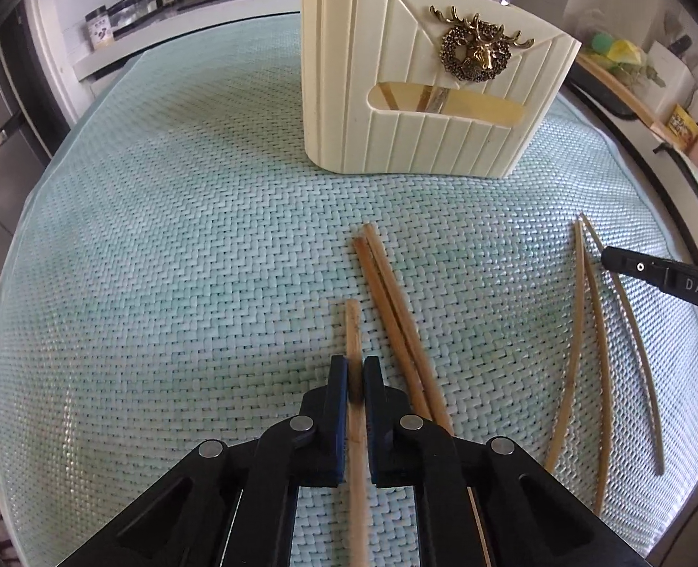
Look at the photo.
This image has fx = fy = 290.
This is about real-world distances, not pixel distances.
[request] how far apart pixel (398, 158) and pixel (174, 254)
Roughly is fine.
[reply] 15 centimetres.
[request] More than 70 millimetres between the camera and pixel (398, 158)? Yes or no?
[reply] Yes.
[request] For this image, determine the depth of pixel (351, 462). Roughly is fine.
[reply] 11 centimetres.
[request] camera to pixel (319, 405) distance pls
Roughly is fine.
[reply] 9 centimetres.
